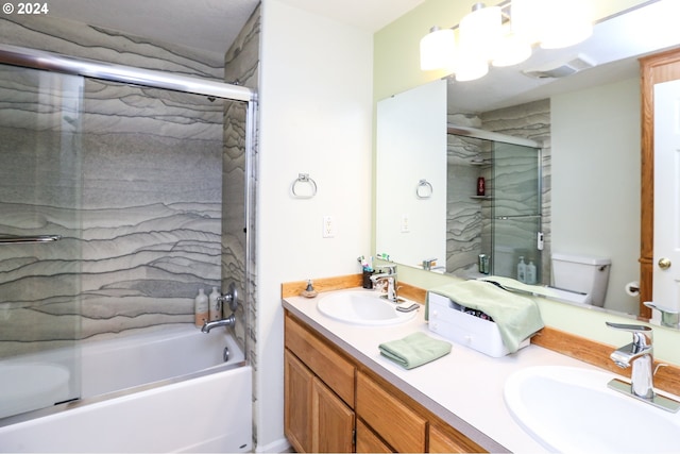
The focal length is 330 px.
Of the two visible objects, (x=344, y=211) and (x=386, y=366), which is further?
(x=344, y=211)

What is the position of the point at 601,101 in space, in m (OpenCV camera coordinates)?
(0.85, -0.41, 1.06)

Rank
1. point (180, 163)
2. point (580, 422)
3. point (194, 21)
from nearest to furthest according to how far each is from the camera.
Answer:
point (580, 422) < point (194, 21) < point (180, 163)

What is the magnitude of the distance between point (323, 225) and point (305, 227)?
0.11 meters

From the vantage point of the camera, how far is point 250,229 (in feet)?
5.82

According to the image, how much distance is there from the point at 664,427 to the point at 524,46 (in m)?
1.28

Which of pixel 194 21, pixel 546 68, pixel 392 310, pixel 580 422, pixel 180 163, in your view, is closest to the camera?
pixel 580 422

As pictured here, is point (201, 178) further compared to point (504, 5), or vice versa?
point (201, 178)

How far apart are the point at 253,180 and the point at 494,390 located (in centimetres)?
142

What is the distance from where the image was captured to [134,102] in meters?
2.16

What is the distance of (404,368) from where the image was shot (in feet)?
3.36

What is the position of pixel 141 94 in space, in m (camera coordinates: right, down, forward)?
(-1.32, -0.88, 2.18)

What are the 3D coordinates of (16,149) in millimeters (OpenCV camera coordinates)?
(-1744, -418, 1768)

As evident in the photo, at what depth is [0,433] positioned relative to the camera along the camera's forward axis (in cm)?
132

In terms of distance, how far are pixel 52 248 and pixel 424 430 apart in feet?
6.93

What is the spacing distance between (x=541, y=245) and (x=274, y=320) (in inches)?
51.6

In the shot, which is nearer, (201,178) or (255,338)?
(255,338)

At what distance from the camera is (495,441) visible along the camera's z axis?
2.40ft

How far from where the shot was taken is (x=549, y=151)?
1185 millimetres

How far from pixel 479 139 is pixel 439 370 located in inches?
39.0

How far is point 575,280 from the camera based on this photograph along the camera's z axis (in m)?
1.14

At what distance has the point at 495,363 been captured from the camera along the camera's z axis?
1.07 m

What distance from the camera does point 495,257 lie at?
1413 mm
